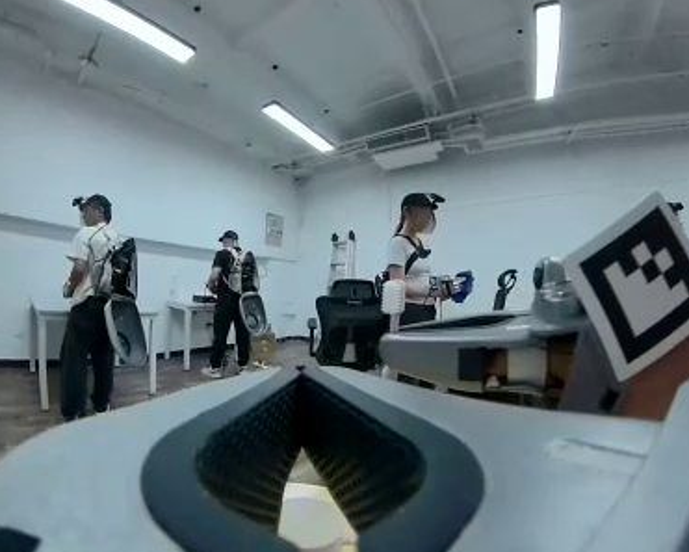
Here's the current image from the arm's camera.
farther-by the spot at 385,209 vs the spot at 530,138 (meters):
1.4
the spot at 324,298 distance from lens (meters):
2.0
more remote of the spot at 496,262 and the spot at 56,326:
spot at 496,262
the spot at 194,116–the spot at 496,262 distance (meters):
4.4
